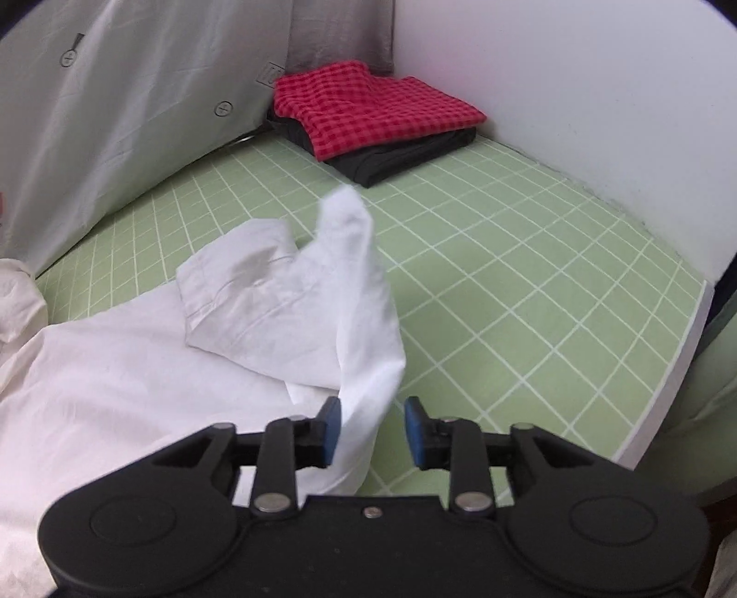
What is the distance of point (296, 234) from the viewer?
320 millimetres

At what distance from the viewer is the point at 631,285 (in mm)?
253

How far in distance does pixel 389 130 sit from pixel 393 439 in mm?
336

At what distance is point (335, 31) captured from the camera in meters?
0.398

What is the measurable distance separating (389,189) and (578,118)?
0.264m

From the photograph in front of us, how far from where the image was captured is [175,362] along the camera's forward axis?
0.768 feet

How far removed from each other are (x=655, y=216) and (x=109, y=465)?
59.4cm

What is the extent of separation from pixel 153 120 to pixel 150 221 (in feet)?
0.505

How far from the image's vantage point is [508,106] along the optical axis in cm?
39.7

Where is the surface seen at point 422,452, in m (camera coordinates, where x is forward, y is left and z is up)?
(0.088, -0.013, -0.036)

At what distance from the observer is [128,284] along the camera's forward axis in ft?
0.996

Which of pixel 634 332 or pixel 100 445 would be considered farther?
pixel 634 332

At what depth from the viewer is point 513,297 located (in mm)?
254

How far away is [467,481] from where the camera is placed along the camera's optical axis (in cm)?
6.2

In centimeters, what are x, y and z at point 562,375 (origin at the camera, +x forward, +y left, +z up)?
(20.9, -12.8, -3.9)

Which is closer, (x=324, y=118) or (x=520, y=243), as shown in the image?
(x=520, y=243)

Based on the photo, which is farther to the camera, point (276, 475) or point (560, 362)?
point (560, 362)

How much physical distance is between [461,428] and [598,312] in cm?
22.1

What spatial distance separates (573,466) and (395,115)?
0.416m

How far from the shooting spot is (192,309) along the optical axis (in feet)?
0.833

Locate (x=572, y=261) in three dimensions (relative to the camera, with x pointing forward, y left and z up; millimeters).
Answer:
(275, -181, 53)

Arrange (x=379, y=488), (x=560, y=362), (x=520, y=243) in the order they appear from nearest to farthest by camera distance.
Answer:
(x=379, y=488) → (x=560, y=362) → (x=520, y=243)

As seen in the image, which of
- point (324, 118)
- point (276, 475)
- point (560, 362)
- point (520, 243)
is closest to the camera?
point (276, 475)
